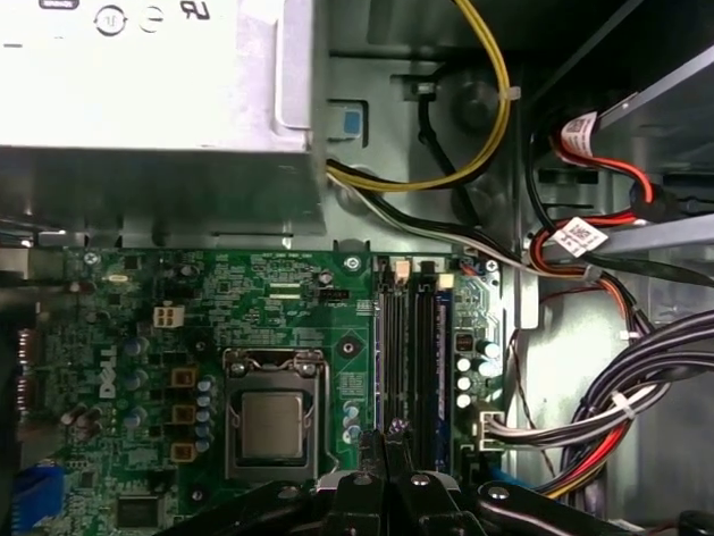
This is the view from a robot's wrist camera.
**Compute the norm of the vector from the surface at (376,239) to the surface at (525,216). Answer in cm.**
8.2 cm

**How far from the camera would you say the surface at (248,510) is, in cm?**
9.2 cm

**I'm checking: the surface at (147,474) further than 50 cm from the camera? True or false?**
false

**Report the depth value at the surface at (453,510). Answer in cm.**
8.8 cm

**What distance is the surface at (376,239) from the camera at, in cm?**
24.4 cm

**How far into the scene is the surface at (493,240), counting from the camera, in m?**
0.229 m

